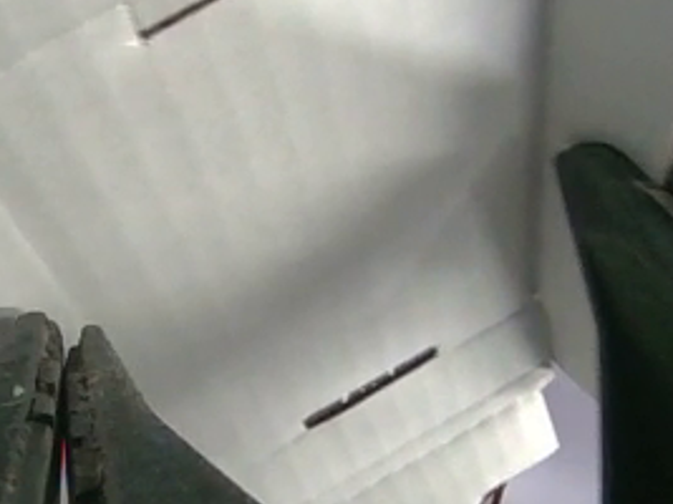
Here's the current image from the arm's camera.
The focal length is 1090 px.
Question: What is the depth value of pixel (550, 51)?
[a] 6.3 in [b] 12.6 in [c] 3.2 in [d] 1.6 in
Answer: [a]

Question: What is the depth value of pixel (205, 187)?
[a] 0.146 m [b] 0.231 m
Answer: [a]

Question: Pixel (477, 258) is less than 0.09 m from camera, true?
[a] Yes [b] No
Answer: [b]

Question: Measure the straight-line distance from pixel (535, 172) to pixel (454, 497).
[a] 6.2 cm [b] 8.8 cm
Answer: [b]

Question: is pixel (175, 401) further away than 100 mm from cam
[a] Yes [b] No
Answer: [a]

